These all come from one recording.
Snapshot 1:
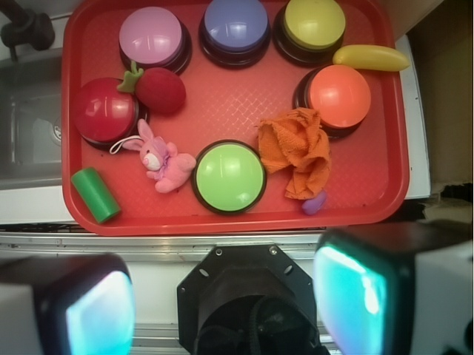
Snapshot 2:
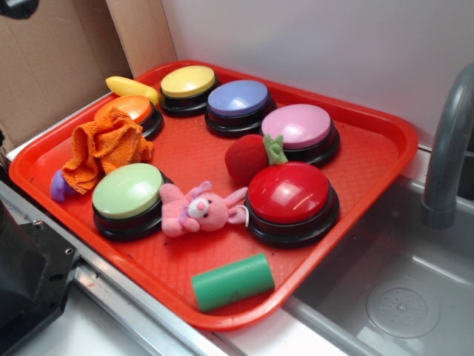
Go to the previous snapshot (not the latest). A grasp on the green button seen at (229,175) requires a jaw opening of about 0.081 metres.
